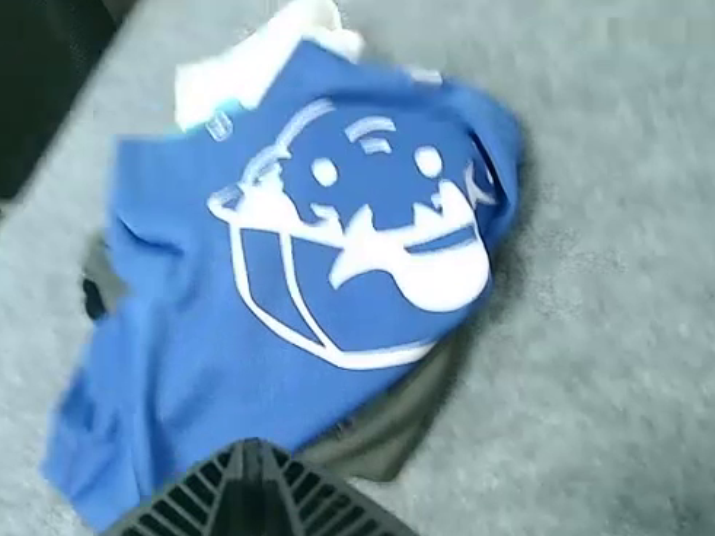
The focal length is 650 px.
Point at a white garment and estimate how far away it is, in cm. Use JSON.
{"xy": [239, 75], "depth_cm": 36.6}
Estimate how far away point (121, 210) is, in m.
0.330
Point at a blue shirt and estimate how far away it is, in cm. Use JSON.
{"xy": [300, 241], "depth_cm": 26.3}
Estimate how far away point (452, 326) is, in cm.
25.5
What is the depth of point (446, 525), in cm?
24.6
